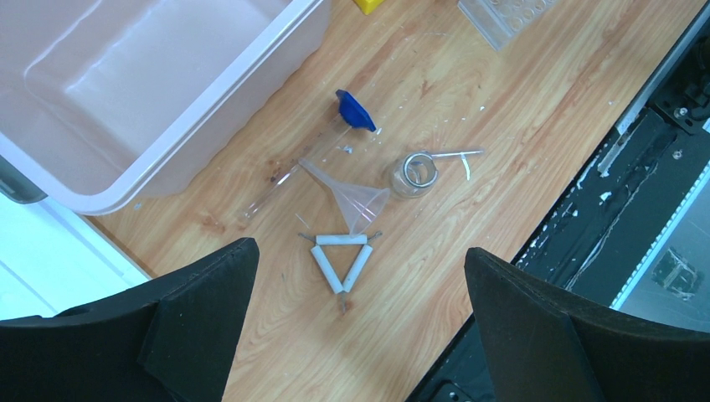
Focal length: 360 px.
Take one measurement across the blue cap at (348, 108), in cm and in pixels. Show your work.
Real span ≈ 5.2 cm
Edge pixels: (336, 95), (368, 130)
Span in the image = √((368 - 336)² + (130 - 95)²) = 47 px
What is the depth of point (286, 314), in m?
0.39
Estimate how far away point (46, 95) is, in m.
0.35
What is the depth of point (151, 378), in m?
0.08
